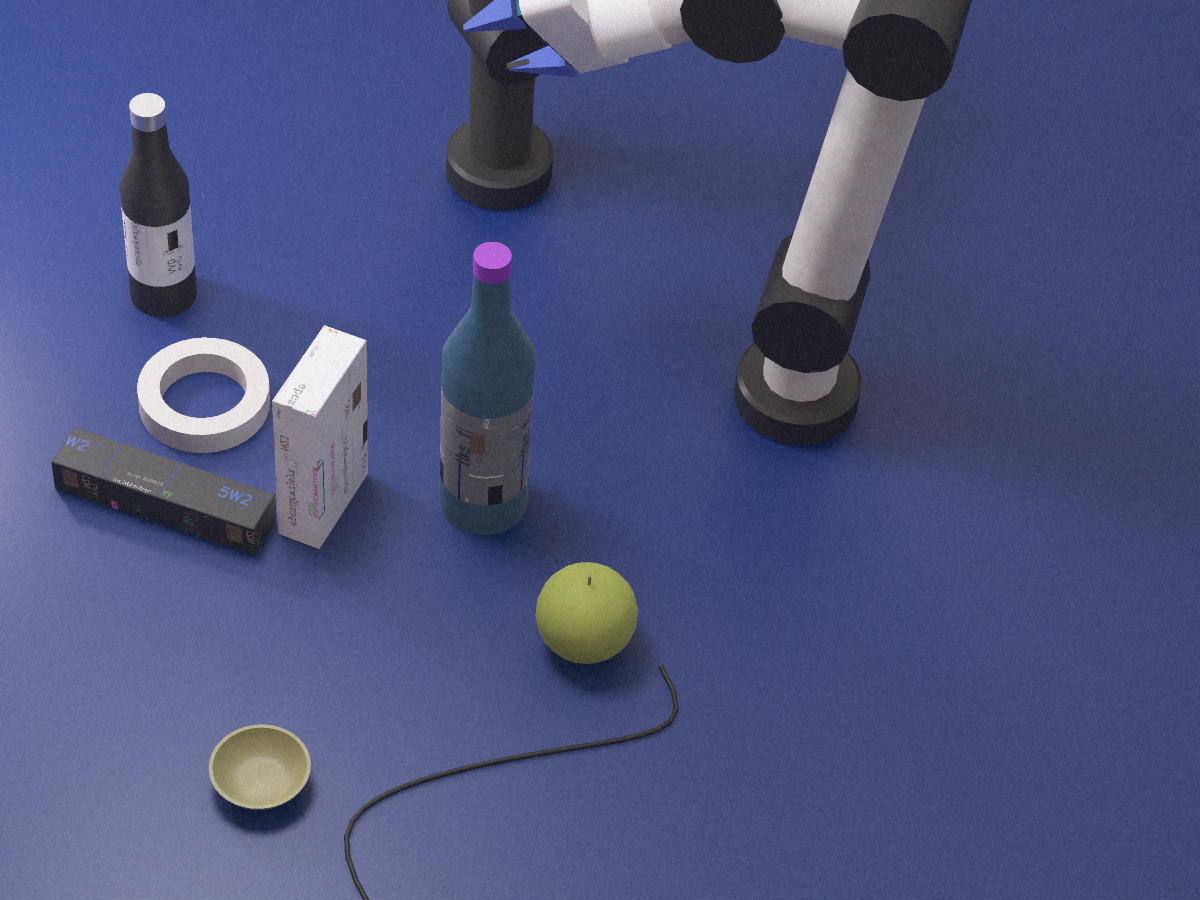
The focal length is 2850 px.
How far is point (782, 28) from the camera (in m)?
2.239
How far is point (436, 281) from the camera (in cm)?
262.7
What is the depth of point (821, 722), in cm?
232.5
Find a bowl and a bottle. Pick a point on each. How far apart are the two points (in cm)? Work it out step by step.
Bowl: pixel (259, 767), depth ≈ 226.1 cm
Bottle: pixel (156, 216), depth ≈ 248.2 cm
Offset in the image plane ≈ 47.0 cm
Depth offset = 248.2 - 226.1 = 22.1 cm
Total distance = √(offset in the image plane² + depth offset²) = √(47.0² + 22.1²) = 51.9 cm
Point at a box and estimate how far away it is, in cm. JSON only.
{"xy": [321, 436], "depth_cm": 231.6}
